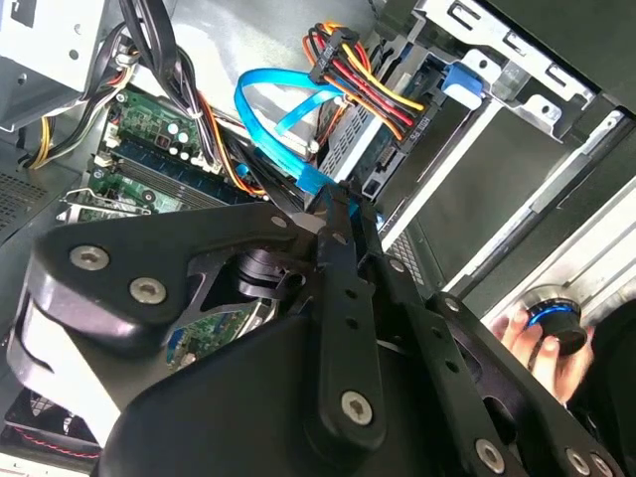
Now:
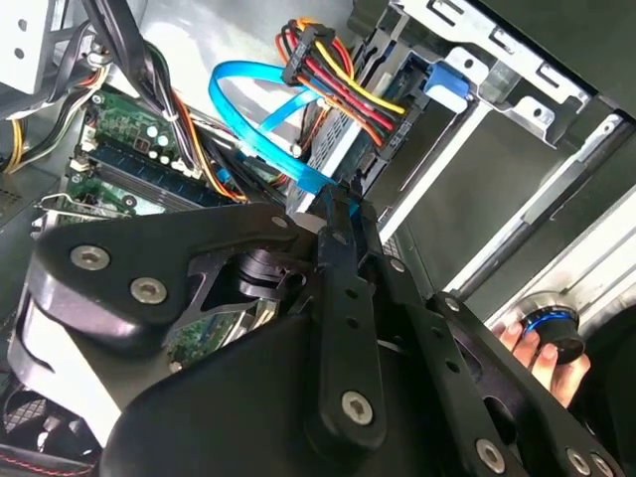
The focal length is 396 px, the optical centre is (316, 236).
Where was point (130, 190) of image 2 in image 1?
[150, 185]
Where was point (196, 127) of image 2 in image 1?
[218, 124]
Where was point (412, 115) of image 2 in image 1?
[431, 112]
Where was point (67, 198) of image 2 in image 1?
[89, 192]
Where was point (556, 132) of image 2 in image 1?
[563, 127]
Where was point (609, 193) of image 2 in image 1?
[612, 183]
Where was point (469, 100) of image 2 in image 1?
[482, 98]
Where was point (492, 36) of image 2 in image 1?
[505, 39]
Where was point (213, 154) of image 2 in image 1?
[234, 150]
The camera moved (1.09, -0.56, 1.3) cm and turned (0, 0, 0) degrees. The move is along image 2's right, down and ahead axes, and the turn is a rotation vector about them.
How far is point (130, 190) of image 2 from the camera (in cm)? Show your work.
Same point in image 1: (150, 185)
Lens distortion: small
With the camera's turn undone = (150, 185) rotated by (0, 0, 0) degrees = (150, 185)
Disparity in x = 150 − 130 = 20 px
Pixels from centre = 150 − 316 = -166 px
Depth = (focal length × move right − pixels from centre × move ahead) / disparity = (396 × 1.09 − (-166) × 1.3) / 20 = (431.64 − (-215.8)) / 20 = 647.44 / 20 = 32.4 cm
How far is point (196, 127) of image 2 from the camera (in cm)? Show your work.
Same point in image 1: (218, 124)
Lens distortion: small
With the camera's turn undone = (218, 124) rotated by (0, 0, 0) degrees = (218, 124)
Disparity in x = 218 − 196 = 22 px
Pixels from centre = 218 − 316 = -98 px
Depth = (focal length × move right − pixels from centre × move ahead) / disparity = (396 × 1.09 − (-98) × 1.3) / 22 = (431.64 − (-127.4)) / 22 = 559.04 / 22 = 25.4 cm
